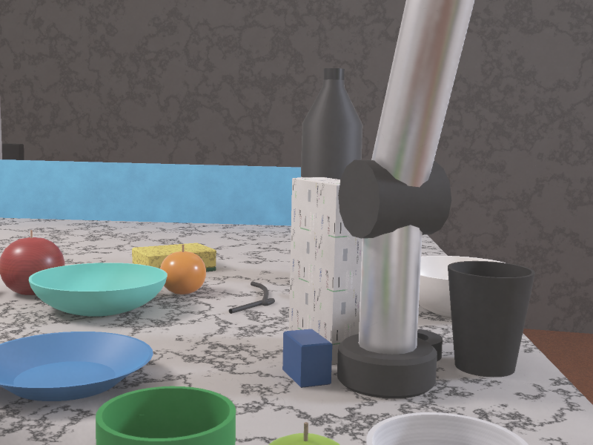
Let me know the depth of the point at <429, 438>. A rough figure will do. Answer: 401 mm
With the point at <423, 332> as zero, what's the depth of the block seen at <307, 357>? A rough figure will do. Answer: -117 mm
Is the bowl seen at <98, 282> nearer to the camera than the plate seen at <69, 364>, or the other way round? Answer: The plate
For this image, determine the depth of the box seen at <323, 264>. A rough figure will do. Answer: 713 mm
